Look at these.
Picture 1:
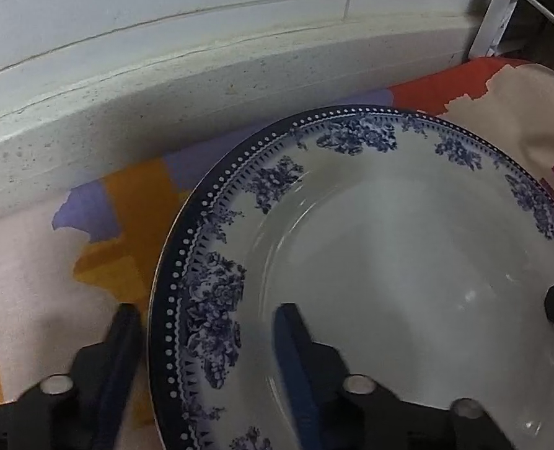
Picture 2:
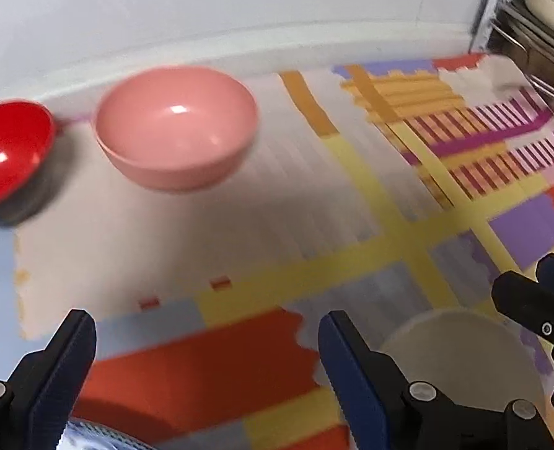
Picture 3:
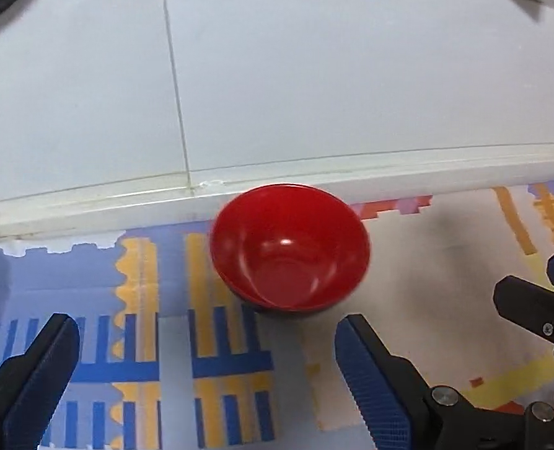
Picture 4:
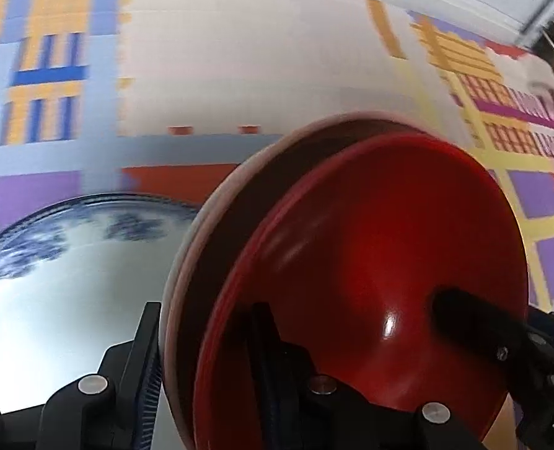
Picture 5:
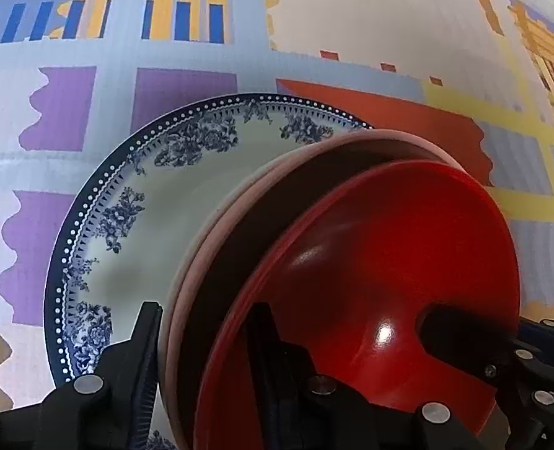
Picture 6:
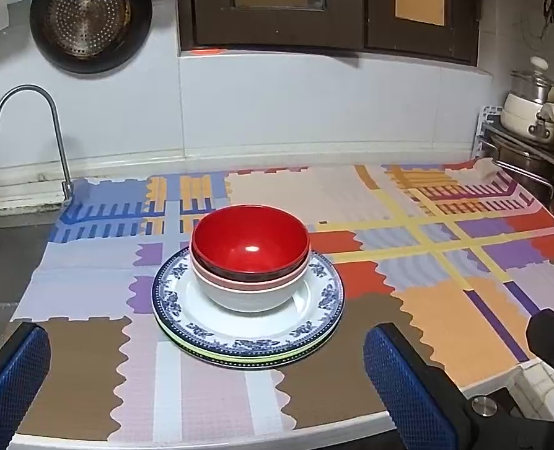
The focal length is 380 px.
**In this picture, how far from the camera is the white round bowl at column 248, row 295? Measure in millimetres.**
362

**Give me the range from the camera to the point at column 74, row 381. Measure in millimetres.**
311

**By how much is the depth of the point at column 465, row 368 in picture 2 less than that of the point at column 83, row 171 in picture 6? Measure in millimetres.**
474

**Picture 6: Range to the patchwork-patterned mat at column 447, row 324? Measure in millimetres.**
419

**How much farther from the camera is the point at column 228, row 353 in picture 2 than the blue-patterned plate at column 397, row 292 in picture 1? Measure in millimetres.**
79

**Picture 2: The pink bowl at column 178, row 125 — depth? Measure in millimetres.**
313

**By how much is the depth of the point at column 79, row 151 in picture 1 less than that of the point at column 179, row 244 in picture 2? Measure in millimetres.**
137

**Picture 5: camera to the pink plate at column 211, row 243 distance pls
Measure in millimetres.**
85

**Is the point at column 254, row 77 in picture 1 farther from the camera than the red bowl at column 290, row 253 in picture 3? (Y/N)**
N

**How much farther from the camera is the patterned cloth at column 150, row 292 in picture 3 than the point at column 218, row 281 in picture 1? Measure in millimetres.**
190

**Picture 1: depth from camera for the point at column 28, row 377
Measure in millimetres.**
98

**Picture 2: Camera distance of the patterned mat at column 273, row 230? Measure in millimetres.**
283

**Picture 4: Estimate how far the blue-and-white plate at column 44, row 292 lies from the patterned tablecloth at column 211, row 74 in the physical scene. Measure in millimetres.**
206

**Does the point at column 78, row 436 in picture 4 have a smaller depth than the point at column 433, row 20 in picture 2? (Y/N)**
Y

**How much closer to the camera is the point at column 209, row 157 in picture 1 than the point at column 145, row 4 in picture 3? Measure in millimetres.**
64

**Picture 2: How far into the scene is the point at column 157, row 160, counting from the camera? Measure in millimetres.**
297

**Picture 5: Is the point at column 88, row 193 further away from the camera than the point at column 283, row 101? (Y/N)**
N

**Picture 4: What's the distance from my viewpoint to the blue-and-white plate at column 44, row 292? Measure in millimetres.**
165

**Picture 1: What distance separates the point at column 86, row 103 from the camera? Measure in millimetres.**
120

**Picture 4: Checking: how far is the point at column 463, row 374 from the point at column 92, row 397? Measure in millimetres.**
134

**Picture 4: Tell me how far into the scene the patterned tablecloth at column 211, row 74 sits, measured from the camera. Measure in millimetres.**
282

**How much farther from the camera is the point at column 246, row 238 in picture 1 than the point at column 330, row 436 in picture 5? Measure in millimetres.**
67

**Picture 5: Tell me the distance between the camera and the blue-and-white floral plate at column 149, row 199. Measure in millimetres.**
165

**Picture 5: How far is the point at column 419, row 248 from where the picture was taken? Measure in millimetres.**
141

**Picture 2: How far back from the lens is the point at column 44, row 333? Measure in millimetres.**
209

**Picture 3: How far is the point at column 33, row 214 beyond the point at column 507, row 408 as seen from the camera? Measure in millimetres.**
59

